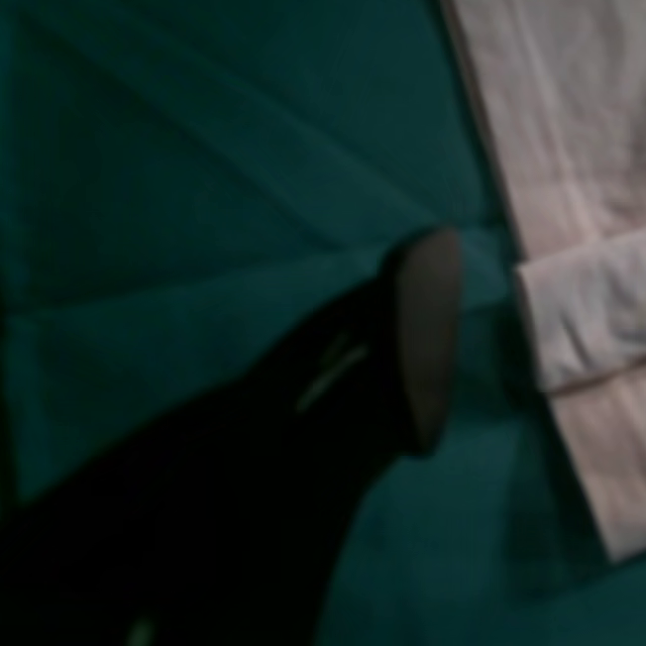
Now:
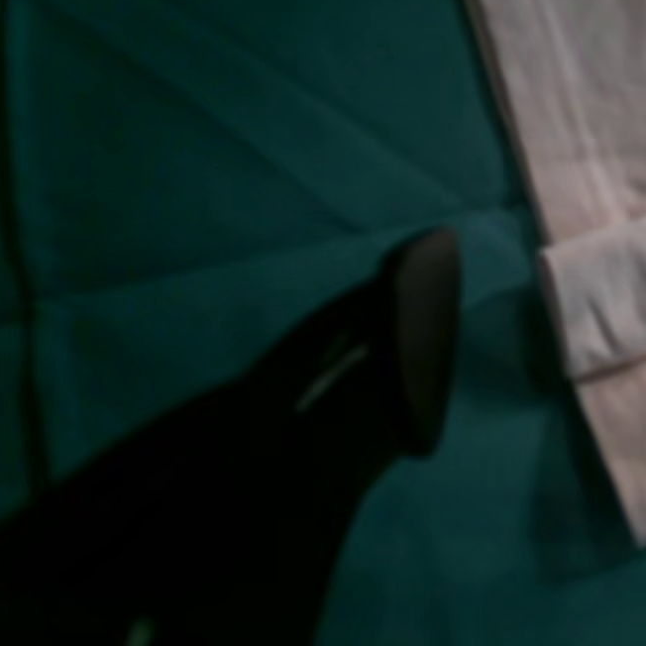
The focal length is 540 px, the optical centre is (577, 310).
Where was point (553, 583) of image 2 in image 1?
[526, 598]
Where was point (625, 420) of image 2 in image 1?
[598, 435]
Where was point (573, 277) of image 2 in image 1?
[547, 293]
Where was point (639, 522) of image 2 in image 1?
[612, 538]
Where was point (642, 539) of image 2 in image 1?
[615, 555]
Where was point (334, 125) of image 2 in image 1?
[315, 144]
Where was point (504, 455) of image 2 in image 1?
[479, 470]
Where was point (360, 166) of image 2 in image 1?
[340, 185]
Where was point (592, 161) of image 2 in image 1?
[569, 182]
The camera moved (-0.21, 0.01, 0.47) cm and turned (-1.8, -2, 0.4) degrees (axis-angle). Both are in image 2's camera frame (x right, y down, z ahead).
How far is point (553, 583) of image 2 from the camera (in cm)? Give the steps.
Same point in image 1: (526, 598)
Lens distortion: small
With the camera's turn undone = (526, 598) rotated by (1.8, 2, -0.4) degrees = (548, 576)
Disparity in y = 576 - 583 = -7 px, too small to triangulate
Depth by eye ≈ 17.4 cm
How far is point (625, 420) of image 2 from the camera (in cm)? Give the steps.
Same point in image 1: (598, 435)
Lens distortion: small
With the camera's turn undone = (598, 435) rotated by (1.8, 2, -0.4) degrees = (618, 417)
Disparity in x = 618 - 625 = -7 px, too small to triangulate
Depth by eye ≈ 16.9 cm
